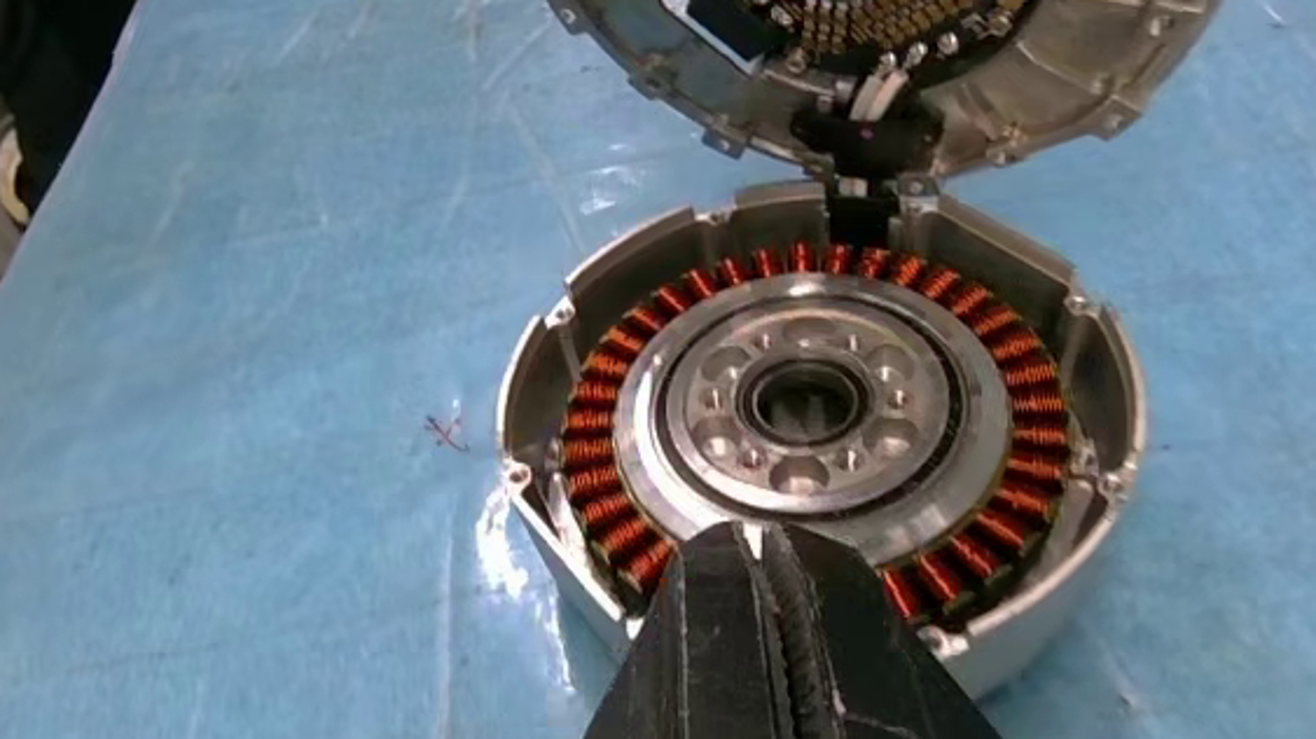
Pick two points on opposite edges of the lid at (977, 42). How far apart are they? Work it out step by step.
Actual size ~ 8.5 cm
Edge pixels: (599, 42), (1193, 42)
Size in pixels = 1193 - 599 = 594 px
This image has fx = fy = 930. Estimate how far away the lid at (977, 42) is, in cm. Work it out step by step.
Depth = focal length * actual size / size in pixels = 930 * 8.5 / 594 = 13.3 cm
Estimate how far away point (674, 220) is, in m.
0.162
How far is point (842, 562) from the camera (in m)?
0.085
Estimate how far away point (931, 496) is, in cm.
12.9
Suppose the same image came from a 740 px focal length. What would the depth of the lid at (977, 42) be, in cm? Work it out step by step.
Depth = focal length * actual size / size in pixels = 740 * 8.5 / 594 = 10.6 cm
